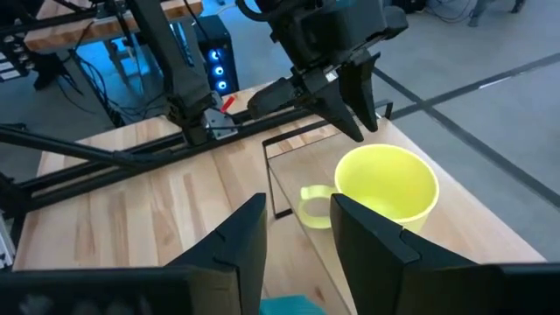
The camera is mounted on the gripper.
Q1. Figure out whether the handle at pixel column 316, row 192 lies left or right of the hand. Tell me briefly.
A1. It's right for the handle at pixel column 316, row 192.

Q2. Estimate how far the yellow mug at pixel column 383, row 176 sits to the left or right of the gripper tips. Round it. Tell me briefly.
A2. About 9 cm to the right.

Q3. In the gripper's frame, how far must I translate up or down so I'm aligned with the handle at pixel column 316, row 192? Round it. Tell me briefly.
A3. Move the gripper 7 cm down.

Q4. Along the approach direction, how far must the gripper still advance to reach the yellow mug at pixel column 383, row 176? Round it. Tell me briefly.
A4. Around 16 cm forward.

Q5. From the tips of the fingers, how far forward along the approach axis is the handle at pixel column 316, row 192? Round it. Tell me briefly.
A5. Something like 15 cm.

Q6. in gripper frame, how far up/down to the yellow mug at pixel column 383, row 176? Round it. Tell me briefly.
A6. Move the gripper 6 cm down.

